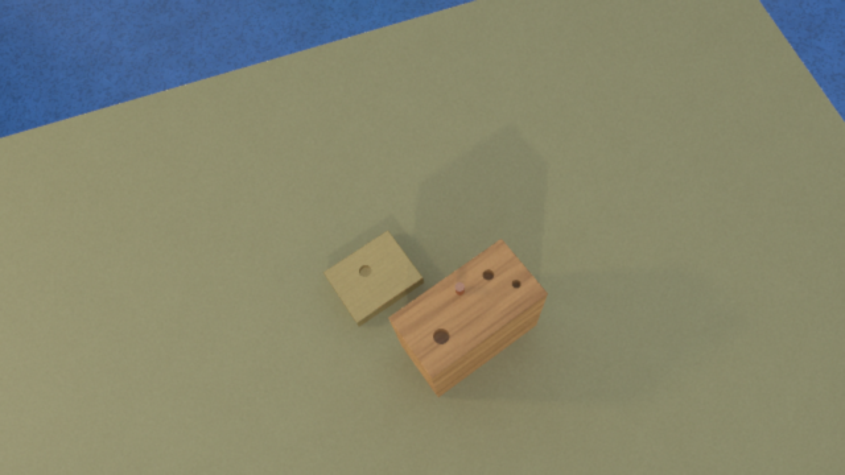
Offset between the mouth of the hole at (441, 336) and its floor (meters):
0.009 meters
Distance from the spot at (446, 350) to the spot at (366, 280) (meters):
0.115 meters
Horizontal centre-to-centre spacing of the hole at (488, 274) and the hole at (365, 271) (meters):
0.096 meters
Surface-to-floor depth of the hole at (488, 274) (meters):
0.008 meters
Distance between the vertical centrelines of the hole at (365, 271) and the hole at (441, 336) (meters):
0.091 meters
